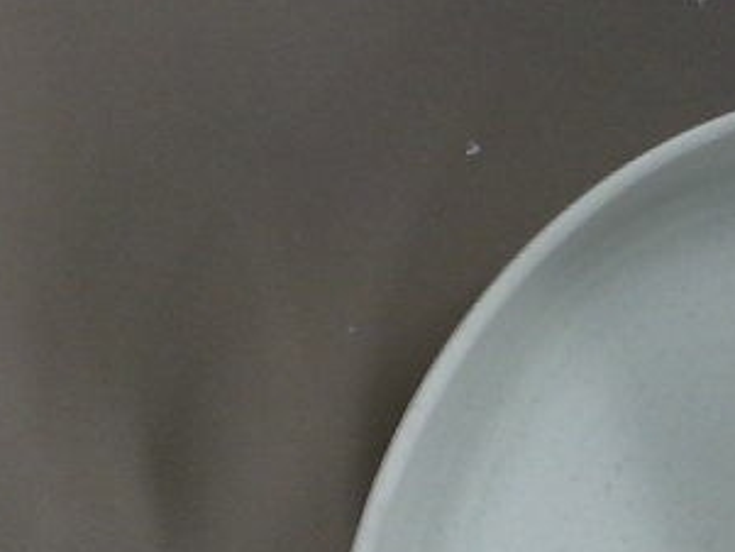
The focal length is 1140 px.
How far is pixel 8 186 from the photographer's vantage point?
0.176 meters

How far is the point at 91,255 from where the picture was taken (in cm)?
18.0

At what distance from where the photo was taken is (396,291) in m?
0.198

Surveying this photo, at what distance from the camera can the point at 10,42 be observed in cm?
17.4

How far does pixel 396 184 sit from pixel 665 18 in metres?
0.062

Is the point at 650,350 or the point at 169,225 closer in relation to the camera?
the point at 169,225

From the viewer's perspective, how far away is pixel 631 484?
209mm

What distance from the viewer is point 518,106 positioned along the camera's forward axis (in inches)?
7.98

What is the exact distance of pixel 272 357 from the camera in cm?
19.1

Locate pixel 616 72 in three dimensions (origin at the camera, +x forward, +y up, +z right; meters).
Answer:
(0.208, 0.038, 0.046)

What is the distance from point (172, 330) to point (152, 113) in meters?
0.036

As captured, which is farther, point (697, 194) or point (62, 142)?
point (697, 194)

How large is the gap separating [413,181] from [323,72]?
0.025 metres

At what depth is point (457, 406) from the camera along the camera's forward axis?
0.600 ft

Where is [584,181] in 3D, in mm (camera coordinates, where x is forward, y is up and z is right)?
(208, 17, 40)

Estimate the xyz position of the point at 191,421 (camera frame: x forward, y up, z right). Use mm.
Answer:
(188, -24, -29)

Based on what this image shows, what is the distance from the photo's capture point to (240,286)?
18.9 cm

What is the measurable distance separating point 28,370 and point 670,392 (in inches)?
4.43

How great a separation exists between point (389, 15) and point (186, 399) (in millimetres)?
73

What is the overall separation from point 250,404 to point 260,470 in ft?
0.037
